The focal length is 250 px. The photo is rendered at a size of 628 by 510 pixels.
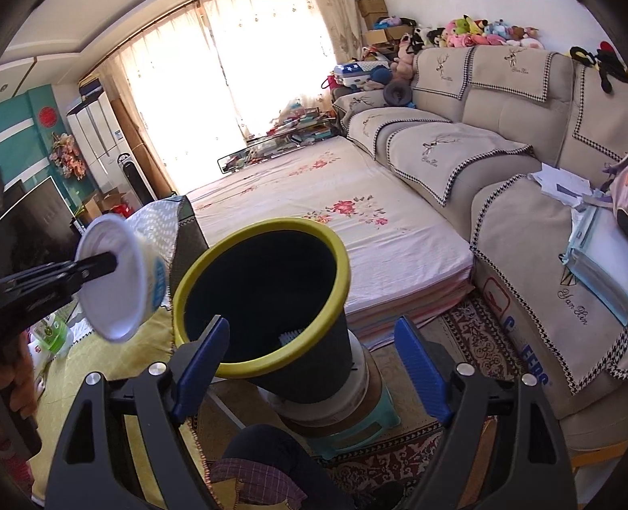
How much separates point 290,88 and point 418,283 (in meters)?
2.49

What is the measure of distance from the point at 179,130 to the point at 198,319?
9.258 ft

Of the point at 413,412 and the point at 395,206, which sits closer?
the point at 413,412

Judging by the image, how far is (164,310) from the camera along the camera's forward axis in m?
0.26

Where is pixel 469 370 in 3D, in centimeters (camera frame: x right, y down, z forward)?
(5.4, 4.0, 6.7)

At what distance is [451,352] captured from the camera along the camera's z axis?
74.0 centimetres

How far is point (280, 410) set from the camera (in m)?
0.39

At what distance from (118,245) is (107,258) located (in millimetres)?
19

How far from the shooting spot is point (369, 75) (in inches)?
67.35

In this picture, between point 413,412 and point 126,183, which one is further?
point 126,183

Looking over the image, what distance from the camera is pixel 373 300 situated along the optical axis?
77.9 cm

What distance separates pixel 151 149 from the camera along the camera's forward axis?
224.0 cm

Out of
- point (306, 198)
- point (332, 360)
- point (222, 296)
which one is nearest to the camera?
point (332, 360)

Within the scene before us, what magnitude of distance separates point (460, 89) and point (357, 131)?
0.82 metres

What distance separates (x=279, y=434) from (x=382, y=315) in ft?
1.83

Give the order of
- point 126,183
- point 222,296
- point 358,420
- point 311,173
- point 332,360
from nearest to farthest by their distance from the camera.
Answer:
1. point 332,360
2. point 222,296
3. point 358,420
4. point 311,173
5. point 126,183

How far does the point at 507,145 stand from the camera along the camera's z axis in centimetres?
74.2

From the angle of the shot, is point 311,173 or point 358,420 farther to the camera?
point 311,173

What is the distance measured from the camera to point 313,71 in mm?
2157

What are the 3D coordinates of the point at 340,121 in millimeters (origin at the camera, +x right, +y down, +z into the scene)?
(265, -1323, 2182)

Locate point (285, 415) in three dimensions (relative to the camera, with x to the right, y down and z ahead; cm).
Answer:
(-5.2, 29.8, 38.6)

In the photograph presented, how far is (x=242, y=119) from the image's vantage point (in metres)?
2.37

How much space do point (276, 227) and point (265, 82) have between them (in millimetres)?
2595
